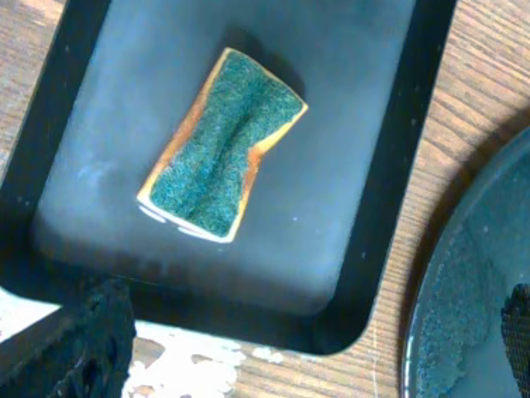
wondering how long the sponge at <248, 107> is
In the real world, the longest dimension of the sponge at <248, 107> is about 9.1 cm.

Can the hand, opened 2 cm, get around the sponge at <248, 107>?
No.

